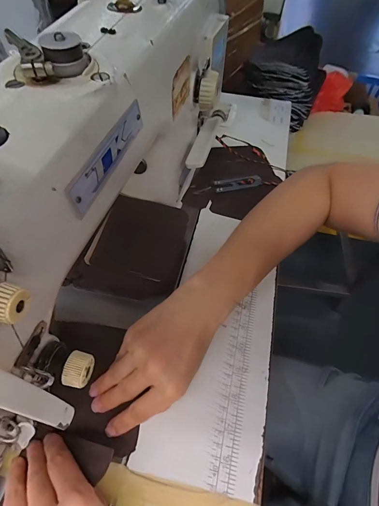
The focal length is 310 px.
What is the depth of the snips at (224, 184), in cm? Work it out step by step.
Edges: (193, 192), (263, 182)
Physical size ≈ 10.4 cm
Size in the image = √((263 − 193)² + (192 − 182)²) = 71 px
Distance from the camera = focal length × physical size ÷ size in the image = 310 × 10.4 ÷ 71 = 45.4 cm
